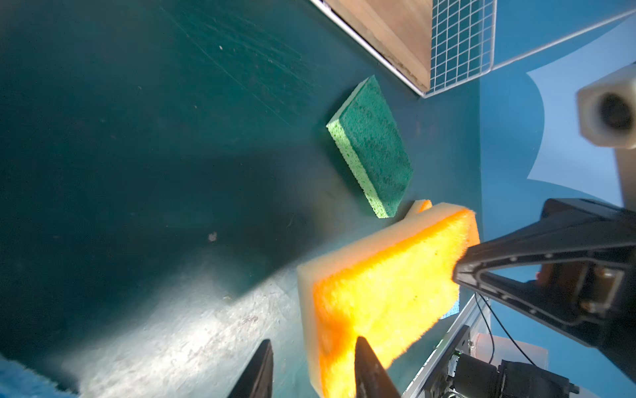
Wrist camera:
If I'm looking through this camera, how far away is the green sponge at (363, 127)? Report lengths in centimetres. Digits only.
20.0

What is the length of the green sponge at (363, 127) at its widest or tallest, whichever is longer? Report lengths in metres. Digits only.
0.116

